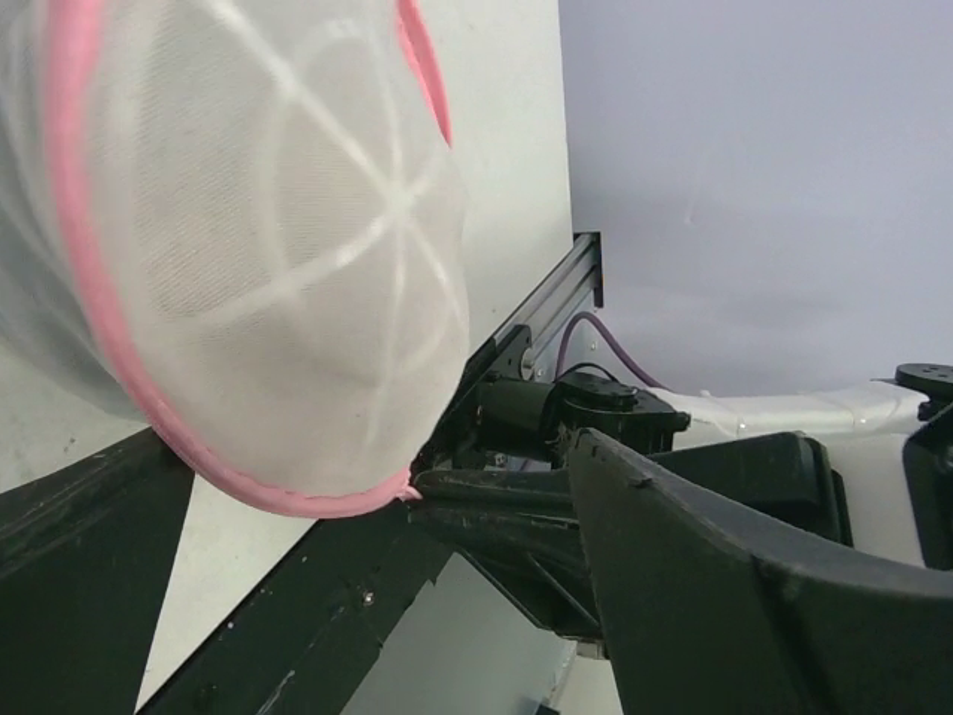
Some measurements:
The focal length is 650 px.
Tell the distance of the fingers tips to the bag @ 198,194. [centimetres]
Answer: roughly 6.7 centimetres
